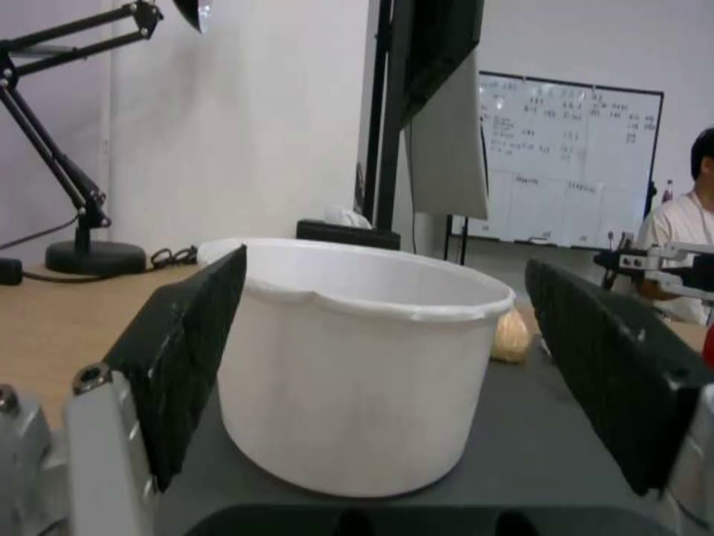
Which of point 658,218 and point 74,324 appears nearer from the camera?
point 74,324

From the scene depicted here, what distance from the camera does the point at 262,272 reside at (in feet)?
1.119

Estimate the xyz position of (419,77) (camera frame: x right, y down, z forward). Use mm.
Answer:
(166, -373, 934)

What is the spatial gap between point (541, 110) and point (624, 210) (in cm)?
96.6

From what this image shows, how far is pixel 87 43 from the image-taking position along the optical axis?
72.7cm

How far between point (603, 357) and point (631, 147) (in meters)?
3.587

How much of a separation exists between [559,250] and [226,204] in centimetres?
293.7

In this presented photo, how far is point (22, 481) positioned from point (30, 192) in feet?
3.022

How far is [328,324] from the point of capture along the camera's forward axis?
188 mm

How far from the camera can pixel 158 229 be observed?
0.802m

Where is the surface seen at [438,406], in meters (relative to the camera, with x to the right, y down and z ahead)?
(0.047, 0.058, 0.207)

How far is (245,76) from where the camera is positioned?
0.777 metres

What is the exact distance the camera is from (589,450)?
27.7 centimetres

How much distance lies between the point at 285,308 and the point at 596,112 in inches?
132.87

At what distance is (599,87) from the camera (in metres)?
2.790

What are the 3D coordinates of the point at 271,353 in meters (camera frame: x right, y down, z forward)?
(-0.047, 0.035, 0.203)

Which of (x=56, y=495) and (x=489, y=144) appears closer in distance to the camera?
(x=56, y=495)

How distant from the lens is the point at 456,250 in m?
2.911

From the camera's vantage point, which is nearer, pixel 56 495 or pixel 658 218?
pixel 56 495

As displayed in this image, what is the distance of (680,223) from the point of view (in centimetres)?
184.5

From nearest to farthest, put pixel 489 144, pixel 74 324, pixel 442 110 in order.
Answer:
pixel 74 324 → pixel 442 110 → pixel 489 144

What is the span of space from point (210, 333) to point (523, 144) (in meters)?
3.123

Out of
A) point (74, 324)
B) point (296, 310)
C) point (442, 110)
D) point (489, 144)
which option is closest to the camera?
point (296, 310)
